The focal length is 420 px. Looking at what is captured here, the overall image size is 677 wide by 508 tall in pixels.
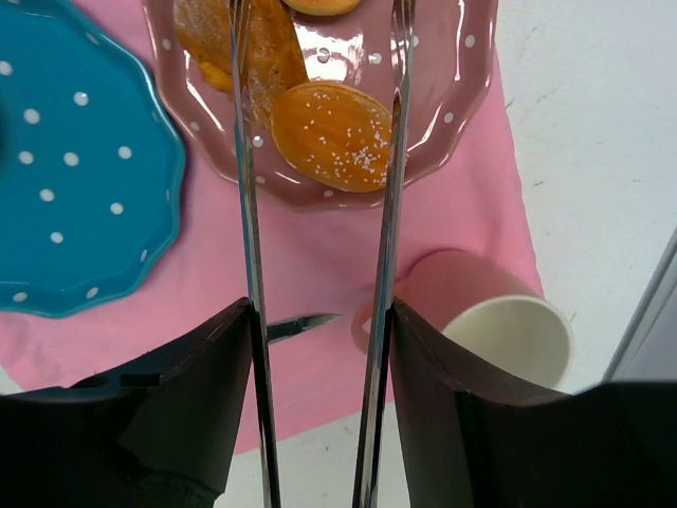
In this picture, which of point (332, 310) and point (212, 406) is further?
point (332, 310)

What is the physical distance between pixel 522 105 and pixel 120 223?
277 millimetres

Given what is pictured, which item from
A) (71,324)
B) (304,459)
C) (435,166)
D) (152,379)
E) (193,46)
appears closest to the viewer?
(152,379)

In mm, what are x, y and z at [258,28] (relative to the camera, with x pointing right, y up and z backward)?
(-42, 123, -217)

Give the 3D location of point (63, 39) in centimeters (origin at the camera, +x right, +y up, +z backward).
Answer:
(-15.4, 12.3, -22.9)

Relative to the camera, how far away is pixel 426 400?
0.279ft

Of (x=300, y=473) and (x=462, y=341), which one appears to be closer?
(x=462, y=341)

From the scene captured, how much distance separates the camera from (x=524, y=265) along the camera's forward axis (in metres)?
0.306

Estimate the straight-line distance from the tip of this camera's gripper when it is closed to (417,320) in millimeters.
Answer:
41

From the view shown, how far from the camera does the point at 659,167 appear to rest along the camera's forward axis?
30.0 cm

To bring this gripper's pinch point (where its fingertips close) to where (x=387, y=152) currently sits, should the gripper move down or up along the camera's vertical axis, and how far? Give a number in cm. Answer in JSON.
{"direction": "up", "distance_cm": 7.6}

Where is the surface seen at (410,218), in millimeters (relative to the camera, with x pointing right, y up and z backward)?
(51, 29, -292)

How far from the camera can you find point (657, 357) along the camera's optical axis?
1.197 feet

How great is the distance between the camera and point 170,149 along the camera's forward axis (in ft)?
0.817

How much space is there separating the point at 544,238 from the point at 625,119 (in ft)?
0.318

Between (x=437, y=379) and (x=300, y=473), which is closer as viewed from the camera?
(x=437, y=379)

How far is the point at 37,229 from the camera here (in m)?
0.265

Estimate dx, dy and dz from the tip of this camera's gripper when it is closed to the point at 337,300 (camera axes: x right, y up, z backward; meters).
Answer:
(0.006, -0.013, -0.161)

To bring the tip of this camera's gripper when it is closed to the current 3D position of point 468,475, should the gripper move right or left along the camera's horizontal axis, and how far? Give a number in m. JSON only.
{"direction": "right", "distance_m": 0.026}

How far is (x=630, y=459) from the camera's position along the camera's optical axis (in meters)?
0.032

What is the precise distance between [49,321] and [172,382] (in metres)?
0.280

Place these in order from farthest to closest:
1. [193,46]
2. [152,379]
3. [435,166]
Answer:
[435,166], [193,46], [152,379]

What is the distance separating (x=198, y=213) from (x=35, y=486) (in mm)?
239

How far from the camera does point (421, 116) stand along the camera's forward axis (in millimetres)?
262

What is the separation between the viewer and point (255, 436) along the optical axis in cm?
34.4

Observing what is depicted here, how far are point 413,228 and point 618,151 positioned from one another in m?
0.157

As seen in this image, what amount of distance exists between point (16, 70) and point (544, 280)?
0.378 meters
